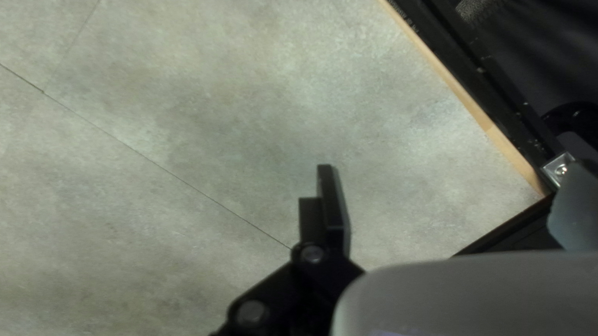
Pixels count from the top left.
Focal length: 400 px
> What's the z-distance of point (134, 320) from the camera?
359 millimeters.
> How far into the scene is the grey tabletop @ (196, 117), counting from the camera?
243 millimeters.
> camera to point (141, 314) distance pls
354 millimeters.
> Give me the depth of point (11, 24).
211 millimeters.
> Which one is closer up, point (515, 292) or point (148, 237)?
Point (515, 292).
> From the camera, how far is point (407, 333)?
69 millimeters.
